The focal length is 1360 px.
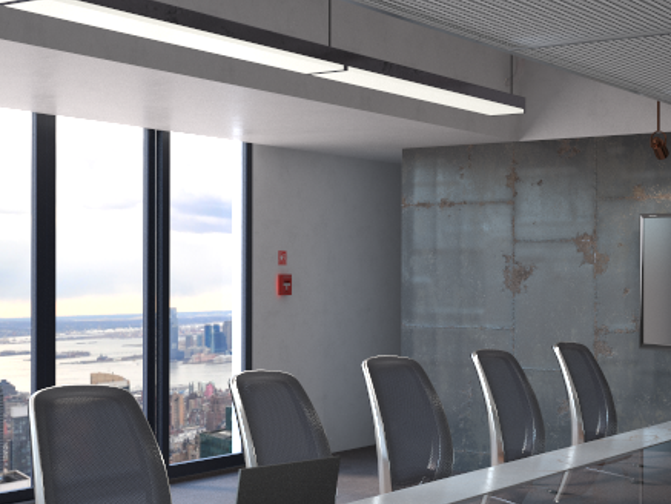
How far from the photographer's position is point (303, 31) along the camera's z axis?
26.1 ft

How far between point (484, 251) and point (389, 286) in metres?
2.08

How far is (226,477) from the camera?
10.2 metres

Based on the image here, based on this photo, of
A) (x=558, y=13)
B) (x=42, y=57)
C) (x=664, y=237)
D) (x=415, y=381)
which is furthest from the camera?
(x=664, y=237)

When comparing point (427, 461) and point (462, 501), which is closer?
point (462, 501)

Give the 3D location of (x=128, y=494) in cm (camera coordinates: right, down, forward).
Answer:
(-63, 73, 407)

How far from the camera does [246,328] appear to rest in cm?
1069

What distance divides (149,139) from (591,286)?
11.2 feet

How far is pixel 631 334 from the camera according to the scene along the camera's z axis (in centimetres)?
1003

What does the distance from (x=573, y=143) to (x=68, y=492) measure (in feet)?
23.0

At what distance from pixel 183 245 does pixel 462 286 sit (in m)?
2.25

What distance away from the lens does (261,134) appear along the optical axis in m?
9.89

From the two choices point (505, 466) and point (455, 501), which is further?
point (505, 466)

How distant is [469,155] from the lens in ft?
35.2

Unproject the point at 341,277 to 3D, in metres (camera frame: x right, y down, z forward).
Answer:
(0.05, 0.22, 11.88)

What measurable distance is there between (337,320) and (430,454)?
19.9 ft

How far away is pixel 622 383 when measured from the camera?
1006 centimetres

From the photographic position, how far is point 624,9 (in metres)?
4.26

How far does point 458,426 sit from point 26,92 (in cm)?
472

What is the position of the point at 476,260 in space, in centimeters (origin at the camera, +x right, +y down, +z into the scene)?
(108, 7, 1068)

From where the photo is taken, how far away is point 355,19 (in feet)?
27.7

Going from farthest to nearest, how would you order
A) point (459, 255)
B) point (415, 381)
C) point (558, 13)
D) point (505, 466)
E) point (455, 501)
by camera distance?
point (459, 255), point (415, 381), point (505, 466), point (455, 501), point (558, 13)
